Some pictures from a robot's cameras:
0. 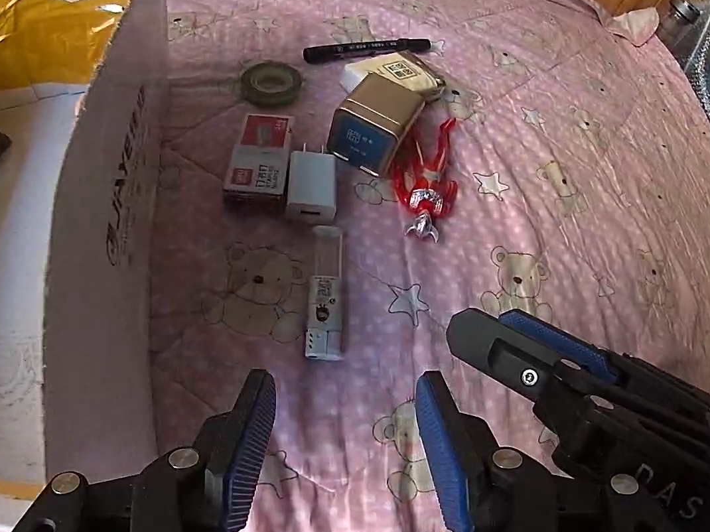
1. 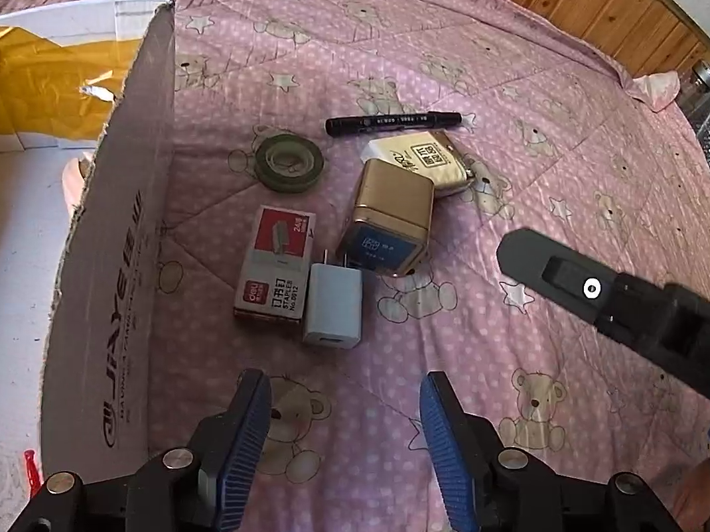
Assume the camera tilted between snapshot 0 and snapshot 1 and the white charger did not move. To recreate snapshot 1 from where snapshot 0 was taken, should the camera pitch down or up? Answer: Up
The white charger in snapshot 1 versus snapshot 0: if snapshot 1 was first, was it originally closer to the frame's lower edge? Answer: Yes
